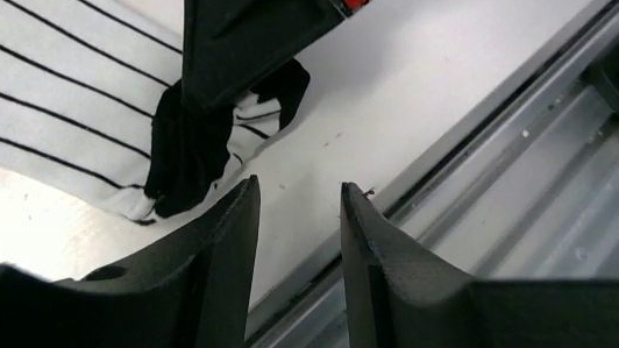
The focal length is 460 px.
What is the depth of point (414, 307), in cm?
4.4
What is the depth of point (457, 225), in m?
0.221
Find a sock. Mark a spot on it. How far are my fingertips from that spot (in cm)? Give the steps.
Where the fingertips would meet: pixel (298, 191), depth ≈ 14.9 cm
Sock: pixel (64, 78), depth ≈ 19.2 cm
Ahead = object depth - fingertip depth = 19.2 - 14.9 = 4.3 cm
Right of the fingertips ≈ -10.1 cm
Down from the fingertips ≈ -4.2 cm
Distance = sqrt(ahead^2 + right^2 + down^2) = sqrt(4.3^2 + (-10.1)^2 + (-4.2)^2) = 11.8 cm
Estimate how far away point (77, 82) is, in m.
0.193
